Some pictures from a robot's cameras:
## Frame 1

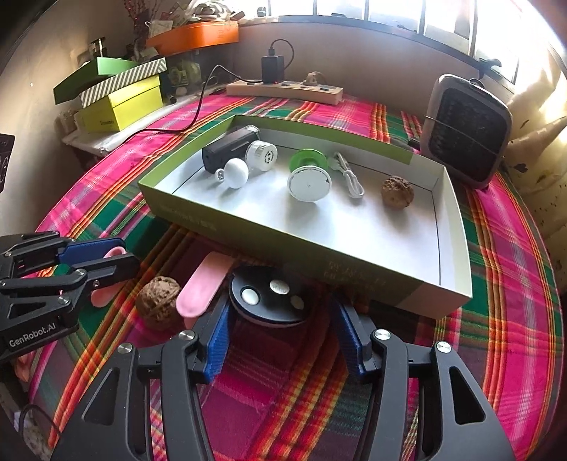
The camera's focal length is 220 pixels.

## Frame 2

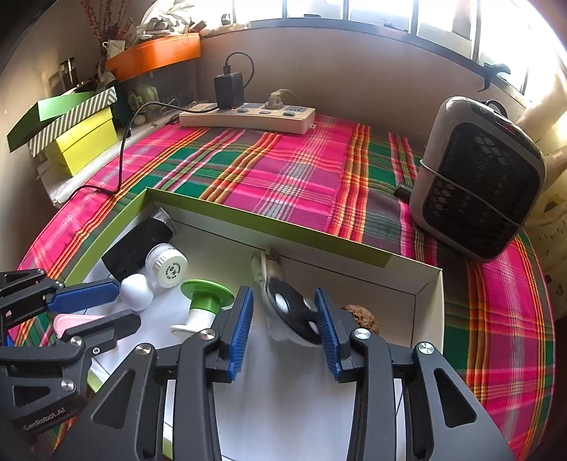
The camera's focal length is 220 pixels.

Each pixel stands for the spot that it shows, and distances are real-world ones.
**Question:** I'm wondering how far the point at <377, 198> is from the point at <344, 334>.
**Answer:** ~17.1 cm

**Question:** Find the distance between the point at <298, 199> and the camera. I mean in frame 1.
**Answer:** ~17.7 cm

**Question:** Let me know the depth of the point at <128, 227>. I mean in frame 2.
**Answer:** ~15.6 cm

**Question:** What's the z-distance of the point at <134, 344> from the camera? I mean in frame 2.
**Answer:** ~11.2 cm

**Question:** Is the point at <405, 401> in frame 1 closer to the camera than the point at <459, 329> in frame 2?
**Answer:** Yes

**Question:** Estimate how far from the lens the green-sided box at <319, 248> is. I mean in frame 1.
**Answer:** ~10.6 cm

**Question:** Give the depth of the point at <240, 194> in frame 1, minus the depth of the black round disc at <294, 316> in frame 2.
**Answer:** 7.6 cm

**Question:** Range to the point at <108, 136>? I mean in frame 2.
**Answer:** ~33.2 cm

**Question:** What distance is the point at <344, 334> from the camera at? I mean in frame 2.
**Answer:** ~7.8 cm

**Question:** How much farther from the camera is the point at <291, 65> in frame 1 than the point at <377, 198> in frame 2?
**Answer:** 25.7 cm

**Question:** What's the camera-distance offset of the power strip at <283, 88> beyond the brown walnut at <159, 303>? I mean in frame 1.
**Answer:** ~27.0 cm

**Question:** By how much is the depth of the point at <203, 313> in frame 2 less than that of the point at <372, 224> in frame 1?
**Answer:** 5.5 cm

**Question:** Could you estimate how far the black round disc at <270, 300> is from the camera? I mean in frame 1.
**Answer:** ~10.5 cm

